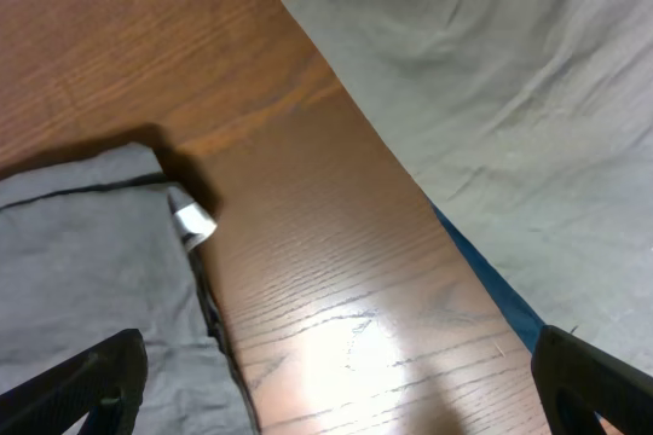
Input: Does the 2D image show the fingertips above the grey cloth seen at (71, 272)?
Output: No
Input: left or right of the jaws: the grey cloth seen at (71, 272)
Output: Left
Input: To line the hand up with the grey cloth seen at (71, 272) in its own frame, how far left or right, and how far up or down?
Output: Left by 23.8 centimeters / down by 12.0 centimeters
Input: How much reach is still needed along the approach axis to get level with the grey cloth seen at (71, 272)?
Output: Approx. 22.2 centimeters
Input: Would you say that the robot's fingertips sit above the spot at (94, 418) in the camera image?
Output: Yes
